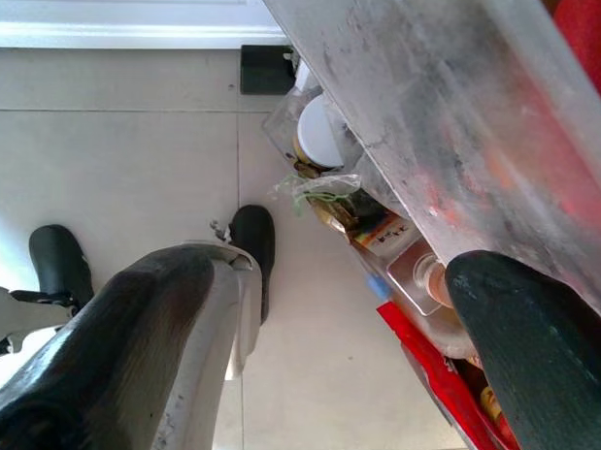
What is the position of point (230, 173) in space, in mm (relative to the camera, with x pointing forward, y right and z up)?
(609, -110, 82)

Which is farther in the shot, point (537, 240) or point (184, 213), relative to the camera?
point (184, 213)

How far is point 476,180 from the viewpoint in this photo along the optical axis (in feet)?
0.338

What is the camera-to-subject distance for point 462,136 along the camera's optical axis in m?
0.094

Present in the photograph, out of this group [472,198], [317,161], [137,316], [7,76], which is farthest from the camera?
[7,76]

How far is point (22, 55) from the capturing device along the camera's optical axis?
0.568 m

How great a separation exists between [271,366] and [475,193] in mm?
601

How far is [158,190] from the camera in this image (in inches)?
23.77

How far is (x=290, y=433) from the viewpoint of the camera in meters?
0.662

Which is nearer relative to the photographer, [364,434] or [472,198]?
[472,198]

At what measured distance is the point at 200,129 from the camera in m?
0.599

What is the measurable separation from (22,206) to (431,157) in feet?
2.192

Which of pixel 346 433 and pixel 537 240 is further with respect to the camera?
pixel 346 433

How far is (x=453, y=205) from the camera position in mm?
117

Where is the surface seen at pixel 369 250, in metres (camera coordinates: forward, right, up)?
(0.401, 0.071, -0.026)

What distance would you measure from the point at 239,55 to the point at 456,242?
546 millimetres

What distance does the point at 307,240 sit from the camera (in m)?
0.629

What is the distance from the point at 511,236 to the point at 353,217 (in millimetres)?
348

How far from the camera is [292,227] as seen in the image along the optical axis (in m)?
0.625

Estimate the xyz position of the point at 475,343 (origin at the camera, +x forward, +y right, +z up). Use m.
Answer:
(0.092, 0.041, -0.028)

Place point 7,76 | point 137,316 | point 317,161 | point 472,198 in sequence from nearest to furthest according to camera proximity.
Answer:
1. point 137,316
2. point 472,198
3. point 317,161
4. point 7,76

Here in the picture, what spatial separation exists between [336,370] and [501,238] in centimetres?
60.8

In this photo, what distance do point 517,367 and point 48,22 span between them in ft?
2.107
